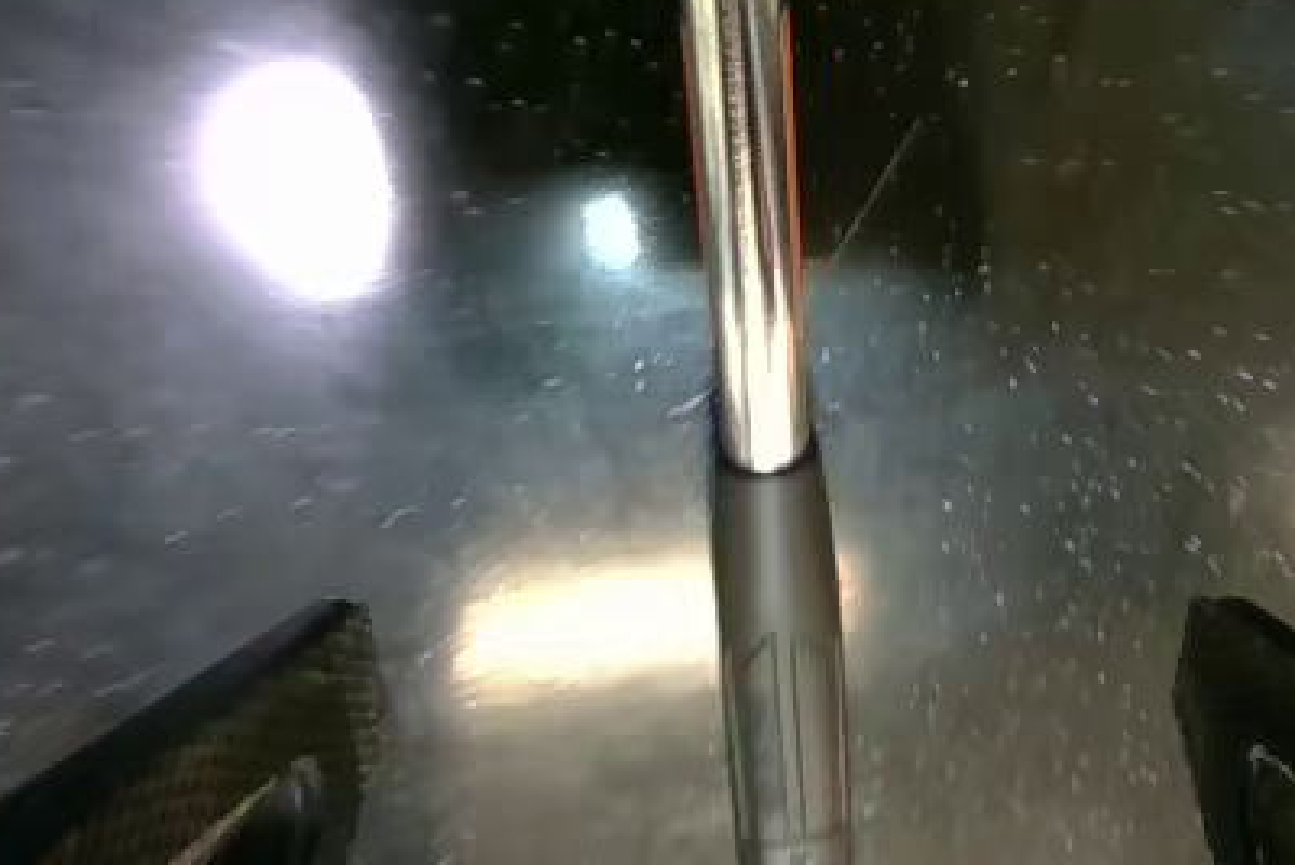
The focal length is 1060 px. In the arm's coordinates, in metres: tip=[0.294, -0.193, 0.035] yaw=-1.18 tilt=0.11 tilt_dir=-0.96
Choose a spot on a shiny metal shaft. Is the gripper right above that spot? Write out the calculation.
Shiny metal shaft: pixel (775, 400)
Where the gripper would land: (765, 476)
Offset right in the picture ≈ 0.001 m
Offset up in the picture ≈ 0.009 m
Picture right, in the arm's axes = (cos(yaw), sin(yaw)) = (cos(-1.18), sin(-1.18)) = (0.381, -0.925)
Picture up, in the arm's axes = (-sin(yaw), cos(yaw)) = (0.925, 0.381)
Move = offset right × picture right + offset up × picture up = 0.001 × (0.381, -0.925) + 0.009 × (0.925, 0.381) = (0.009, 0.003) m
Goal = tip + move = (0.294, -0.193) + (0.009, 0.003) = (0.303, -0.190) m
Length of the move = √(0.009² + 0.003²) = 0.009 m
Lined up (within 0.02 m)? 0.009 < 0.02, so yes
